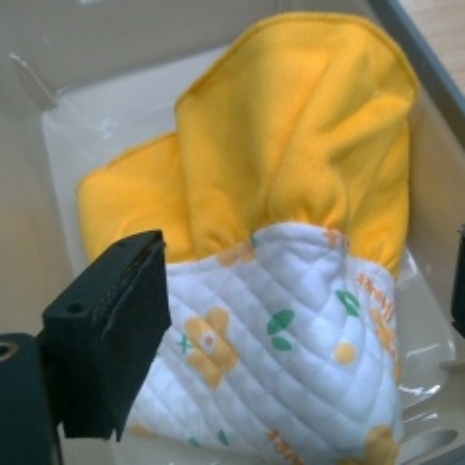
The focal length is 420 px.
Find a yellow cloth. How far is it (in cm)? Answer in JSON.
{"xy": [285, 150], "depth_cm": 13.8}
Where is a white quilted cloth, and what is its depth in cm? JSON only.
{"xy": [274, 371], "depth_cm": 14.2}
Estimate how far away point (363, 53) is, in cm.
14.5
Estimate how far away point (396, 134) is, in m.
0.168
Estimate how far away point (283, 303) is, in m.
0.140
